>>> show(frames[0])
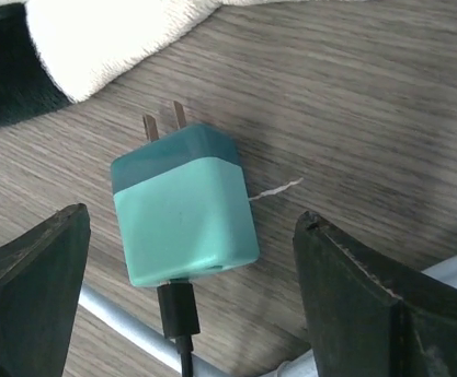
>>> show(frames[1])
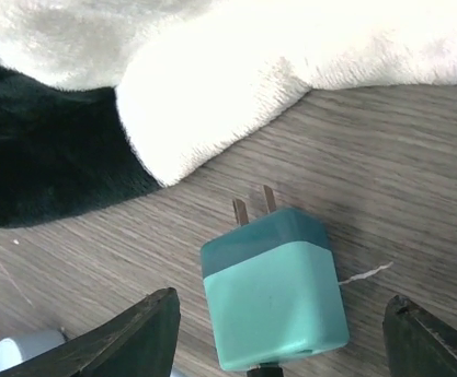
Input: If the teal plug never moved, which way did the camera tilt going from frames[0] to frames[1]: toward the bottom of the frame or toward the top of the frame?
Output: Toward the top of the frame
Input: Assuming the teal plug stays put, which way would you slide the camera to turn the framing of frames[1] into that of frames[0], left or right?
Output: Right
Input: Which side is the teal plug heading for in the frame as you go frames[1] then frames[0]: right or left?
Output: Left
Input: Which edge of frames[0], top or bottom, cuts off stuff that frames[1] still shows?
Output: Top
